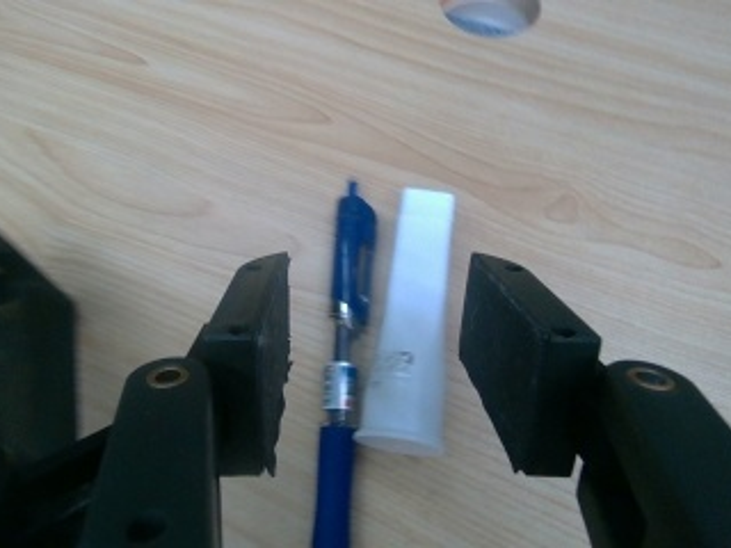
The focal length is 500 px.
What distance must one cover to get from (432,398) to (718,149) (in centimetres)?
17.0

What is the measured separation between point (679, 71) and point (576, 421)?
0.738 ft

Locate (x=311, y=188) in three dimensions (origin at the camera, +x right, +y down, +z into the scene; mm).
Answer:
(-22, -35, 203)

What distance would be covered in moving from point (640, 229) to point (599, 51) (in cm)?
9.6

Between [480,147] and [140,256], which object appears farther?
[480,147]

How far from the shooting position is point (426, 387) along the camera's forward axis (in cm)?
14.6

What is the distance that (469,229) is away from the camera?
7.76 inches

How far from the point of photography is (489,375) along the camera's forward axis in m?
0.092

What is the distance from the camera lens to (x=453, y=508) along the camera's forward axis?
15.5 centimetres

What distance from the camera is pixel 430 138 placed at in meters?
0.216

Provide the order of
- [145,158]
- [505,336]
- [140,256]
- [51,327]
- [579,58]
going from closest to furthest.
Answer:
[505,336], [51,327], [140,256], [145,158], [579,58]

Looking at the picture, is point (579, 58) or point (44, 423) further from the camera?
point (579, 58)

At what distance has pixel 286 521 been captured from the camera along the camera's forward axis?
0.497 feet

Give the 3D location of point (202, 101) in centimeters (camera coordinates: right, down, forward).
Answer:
(-7.5, -7.9, 22.2)

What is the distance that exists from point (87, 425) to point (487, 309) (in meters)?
0.141

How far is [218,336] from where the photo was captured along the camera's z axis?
72mm

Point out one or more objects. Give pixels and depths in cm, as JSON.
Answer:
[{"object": "white eraser", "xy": [414, 327], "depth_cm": 15.5}, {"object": "blue pen", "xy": [343, 343], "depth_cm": 16.7}]

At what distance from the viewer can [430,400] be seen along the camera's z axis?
145 mm
